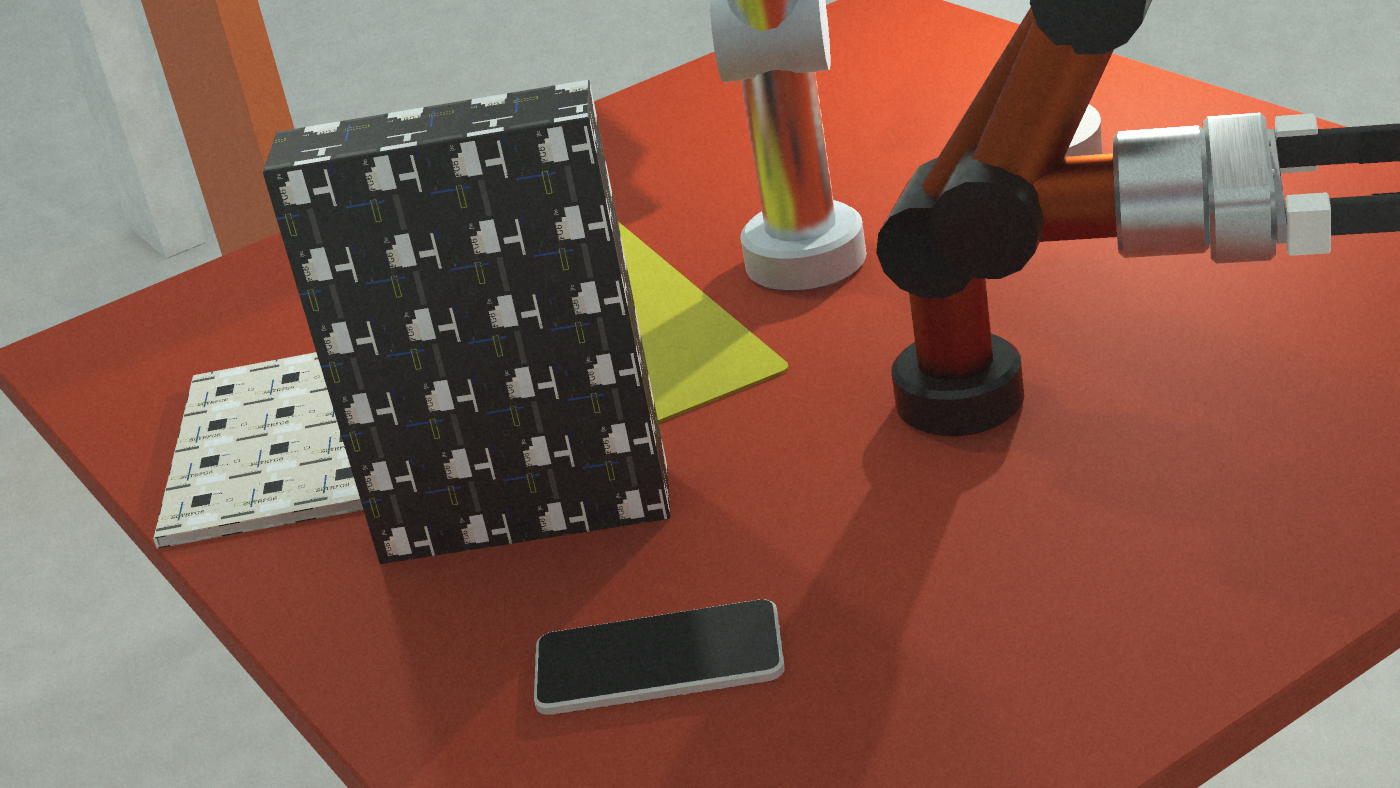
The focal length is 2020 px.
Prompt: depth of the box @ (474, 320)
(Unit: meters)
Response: 1.21 m.

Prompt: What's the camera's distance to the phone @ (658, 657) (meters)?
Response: 1.16 m.

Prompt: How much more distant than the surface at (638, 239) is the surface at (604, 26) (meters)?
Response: 2.91 m.

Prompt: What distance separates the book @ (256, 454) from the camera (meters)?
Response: 1.43 m.

